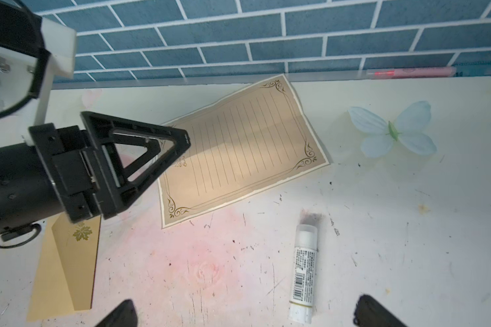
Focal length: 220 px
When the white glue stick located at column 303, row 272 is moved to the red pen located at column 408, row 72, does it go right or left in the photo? right
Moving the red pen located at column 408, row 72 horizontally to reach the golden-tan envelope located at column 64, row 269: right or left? left
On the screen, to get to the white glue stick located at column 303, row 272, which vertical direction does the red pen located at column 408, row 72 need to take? down
